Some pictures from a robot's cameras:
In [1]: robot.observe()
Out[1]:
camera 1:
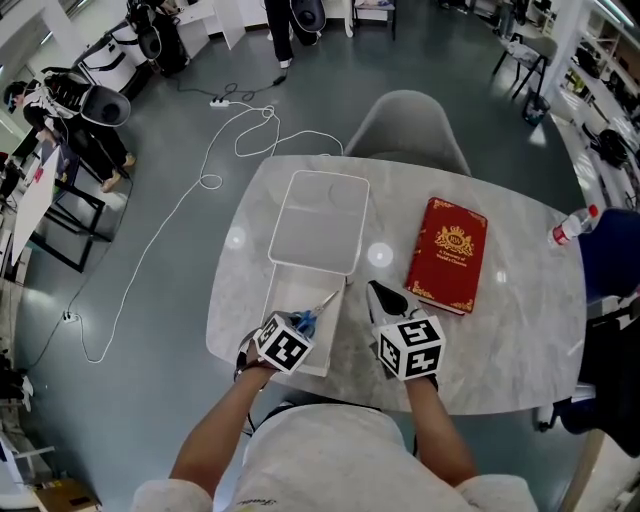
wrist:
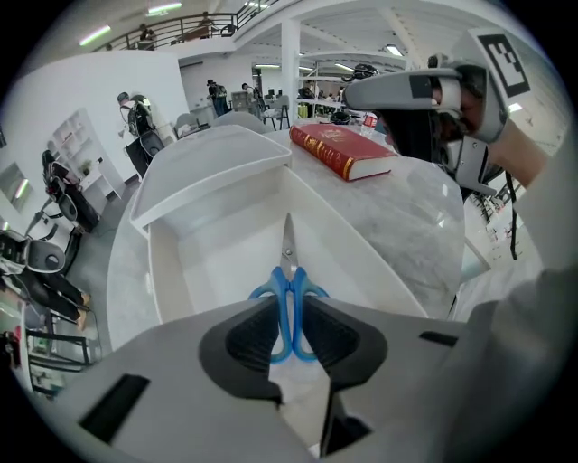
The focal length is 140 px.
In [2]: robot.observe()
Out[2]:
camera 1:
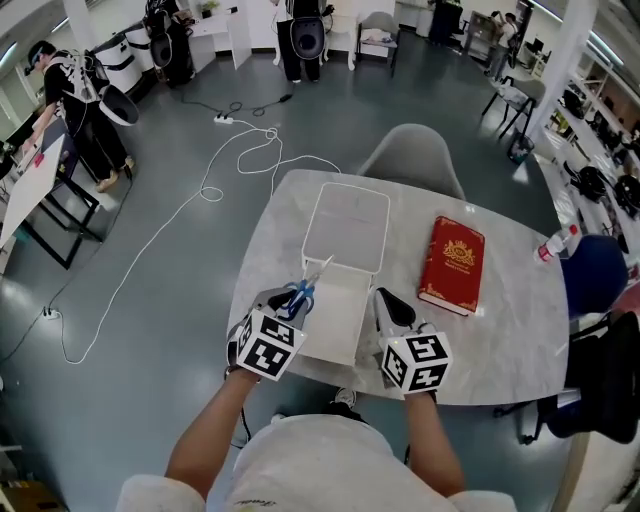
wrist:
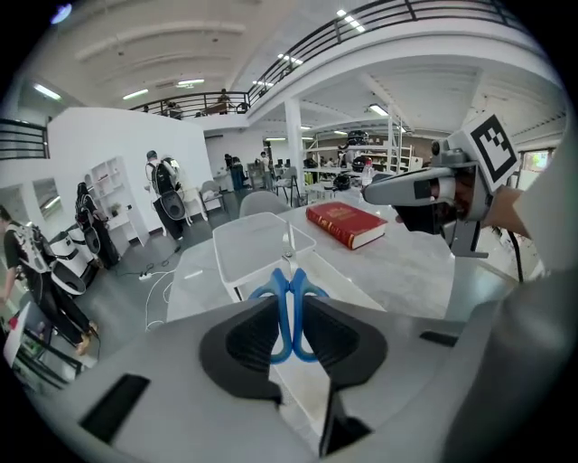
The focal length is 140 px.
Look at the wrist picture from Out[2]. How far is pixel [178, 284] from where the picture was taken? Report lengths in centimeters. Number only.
31.0
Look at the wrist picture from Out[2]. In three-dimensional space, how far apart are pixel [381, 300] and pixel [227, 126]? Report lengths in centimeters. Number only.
531.9
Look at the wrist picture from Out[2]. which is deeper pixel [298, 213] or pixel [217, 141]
pixel [217, 141]
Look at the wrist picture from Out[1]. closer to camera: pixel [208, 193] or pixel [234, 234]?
pixel [208, 193]
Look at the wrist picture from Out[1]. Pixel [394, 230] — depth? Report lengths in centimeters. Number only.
18.8
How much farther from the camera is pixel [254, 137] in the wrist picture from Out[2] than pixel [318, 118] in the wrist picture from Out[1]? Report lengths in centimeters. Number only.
275.1
